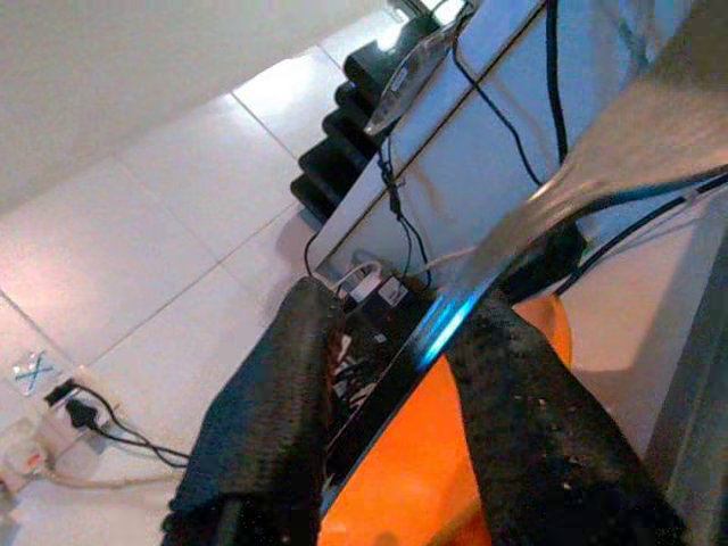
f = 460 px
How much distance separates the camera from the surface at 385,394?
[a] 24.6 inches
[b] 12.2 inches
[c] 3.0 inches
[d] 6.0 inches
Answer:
[c]
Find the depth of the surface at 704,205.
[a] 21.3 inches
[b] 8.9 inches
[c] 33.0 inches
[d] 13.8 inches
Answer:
[d]
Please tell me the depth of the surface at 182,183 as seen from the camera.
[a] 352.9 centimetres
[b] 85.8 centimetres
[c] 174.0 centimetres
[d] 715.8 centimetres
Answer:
[b]
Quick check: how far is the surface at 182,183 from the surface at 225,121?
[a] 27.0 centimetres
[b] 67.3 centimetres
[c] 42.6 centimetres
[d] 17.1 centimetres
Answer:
[d]
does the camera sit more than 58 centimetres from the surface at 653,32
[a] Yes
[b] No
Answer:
[b]
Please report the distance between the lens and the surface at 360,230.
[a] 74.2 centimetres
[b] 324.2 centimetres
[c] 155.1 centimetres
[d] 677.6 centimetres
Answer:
[a]
